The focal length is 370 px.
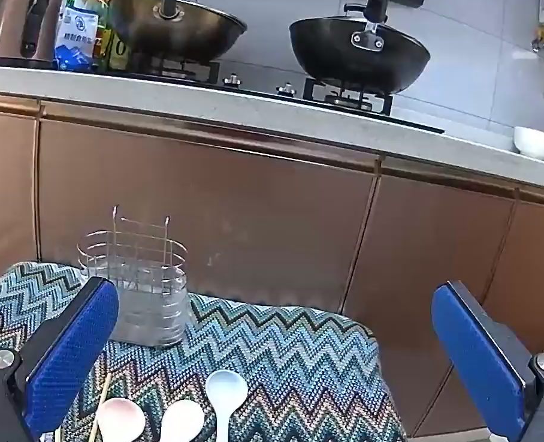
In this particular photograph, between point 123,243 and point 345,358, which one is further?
point 123,243

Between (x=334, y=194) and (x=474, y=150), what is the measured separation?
0.25m

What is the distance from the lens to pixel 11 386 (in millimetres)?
63

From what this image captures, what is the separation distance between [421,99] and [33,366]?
3.926 feet

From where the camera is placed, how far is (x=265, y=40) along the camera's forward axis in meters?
1.00

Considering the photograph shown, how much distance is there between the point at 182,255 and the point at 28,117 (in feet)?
1.18

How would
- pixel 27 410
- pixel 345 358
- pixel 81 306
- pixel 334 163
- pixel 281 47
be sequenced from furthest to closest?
pixel 281 47 → pixel 334 163 → pixel 345 358 → pixel 81 306 → pixel 27 410

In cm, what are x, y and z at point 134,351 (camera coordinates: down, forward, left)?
(17.8, 44.9, 18.1)

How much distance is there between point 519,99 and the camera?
1051mm

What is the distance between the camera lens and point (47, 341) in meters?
0.08

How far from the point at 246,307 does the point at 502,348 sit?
540 millimetres

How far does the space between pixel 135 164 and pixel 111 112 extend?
9.0 cm

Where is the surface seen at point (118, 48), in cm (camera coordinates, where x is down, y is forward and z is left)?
(-48.0, 90.7, 44.3)

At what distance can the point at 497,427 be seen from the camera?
6.7 cm

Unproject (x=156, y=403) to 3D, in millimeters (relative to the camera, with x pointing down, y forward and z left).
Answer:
(214, 376, 131)

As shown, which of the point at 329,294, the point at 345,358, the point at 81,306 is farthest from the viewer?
the point at 329,294

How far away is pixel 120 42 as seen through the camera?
0.90 m

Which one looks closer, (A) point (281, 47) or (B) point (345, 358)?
(B) point (345, 358)

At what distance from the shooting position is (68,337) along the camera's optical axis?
8.3 centimetres

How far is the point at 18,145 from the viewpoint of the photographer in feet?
1.73

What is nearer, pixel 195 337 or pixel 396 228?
pixel 195 337

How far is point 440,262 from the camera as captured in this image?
24.04 inches

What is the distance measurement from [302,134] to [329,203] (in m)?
0.12
